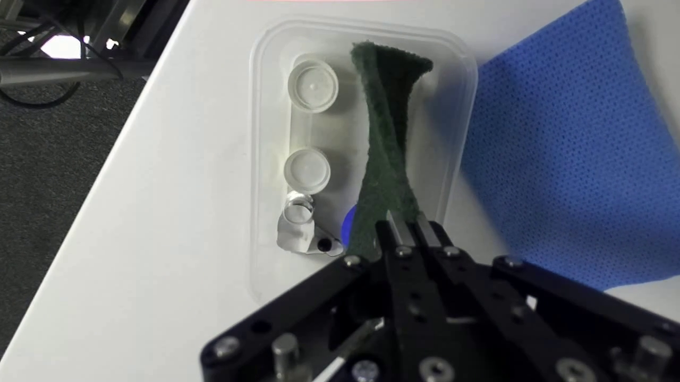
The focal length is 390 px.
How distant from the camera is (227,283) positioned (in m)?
0.303

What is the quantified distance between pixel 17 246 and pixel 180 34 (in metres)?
1.500

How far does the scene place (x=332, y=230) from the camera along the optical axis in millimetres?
288

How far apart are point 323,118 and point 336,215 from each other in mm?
72

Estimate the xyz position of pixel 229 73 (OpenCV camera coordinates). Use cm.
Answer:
(-7.1, -7.6, 24.8)

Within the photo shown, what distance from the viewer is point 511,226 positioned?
0.910 feet

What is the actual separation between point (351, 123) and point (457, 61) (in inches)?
3.03

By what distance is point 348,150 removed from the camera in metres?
0.266

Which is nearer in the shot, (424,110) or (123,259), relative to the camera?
(424,110)

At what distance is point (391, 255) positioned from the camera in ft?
0.401

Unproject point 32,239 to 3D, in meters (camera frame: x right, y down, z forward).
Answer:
(-1.043, 0.160, 1.315)

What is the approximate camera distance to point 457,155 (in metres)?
0.264

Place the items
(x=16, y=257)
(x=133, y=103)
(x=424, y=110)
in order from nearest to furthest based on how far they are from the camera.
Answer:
(x=424, y=110)
(x=133, y=103)
(x=16, y=257)

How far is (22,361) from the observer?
1.074 ft

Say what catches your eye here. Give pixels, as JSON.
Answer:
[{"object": "green cloth", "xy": [383, 183]}]

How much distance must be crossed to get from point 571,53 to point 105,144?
131.4cm

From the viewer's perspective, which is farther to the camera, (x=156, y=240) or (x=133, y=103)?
(x=133, y=103)

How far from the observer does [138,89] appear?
115.5 cm
